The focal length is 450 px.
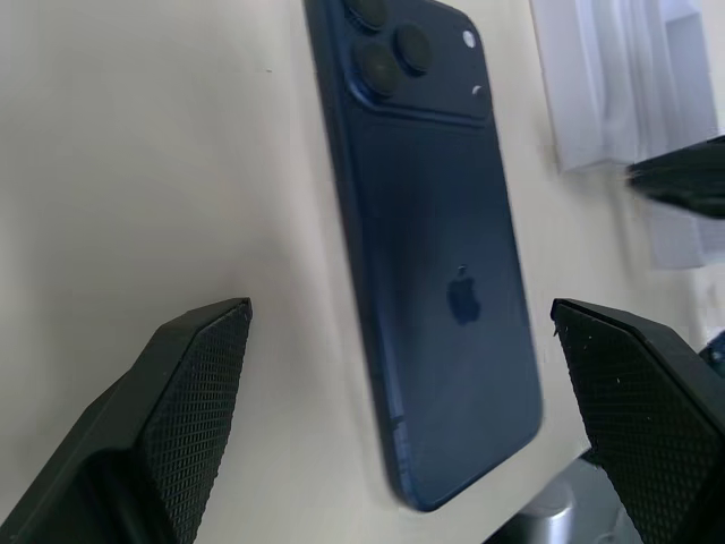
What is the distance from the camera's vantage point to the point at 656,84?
0.877ft

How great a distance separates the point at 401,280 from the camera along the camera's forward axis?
0.127 metres

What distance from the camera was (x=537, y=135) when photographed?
0.203m

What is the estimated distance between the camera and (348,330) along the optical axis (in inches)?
4.96

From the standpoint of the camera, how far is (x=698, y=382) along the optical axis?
62 mm

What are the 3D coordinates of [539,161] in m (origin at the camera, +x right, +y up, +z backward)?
(0.080, 0.051, -0.203)

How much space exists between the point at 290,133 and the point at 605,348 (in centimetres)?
9.0

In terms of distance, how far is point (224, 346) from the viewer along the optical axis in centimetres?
8.3

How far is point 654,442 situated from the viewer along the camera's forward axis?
0.220 feet

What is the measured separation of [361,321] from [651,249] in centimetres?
24.7

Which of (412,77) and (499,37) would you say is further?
(499,37)

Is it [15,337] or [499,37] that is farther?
[499,37]

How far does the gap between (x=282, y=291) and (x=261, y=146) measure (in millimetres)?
37

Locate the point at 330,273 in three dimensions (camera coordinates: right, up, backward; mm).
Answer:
(-9, 0, -124)

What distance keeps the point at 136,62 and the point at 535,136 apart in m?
0.167

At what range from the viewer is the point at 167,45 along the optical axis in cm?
9.9

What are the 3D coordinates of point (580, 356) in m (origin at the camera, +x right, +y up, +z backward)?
(0.044, -0.017, -0.090)

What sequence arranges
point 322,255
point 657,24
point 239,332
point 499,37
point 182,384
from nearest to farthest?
point 182,384 → point 239,332 → point 322,255 → point 499,37 → point 657,24

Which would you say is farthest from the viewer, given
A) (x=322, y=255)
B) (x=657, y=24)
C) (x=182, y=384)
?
(x=657, y=24)

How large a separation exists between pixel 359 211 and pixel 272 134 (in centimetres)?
3.0

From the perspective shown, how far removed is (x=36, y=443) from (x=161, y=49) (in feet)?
0.276

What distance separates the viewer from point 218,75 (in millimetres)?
107

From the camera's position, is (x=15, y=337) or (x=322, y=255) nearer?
(x=15, y=337)
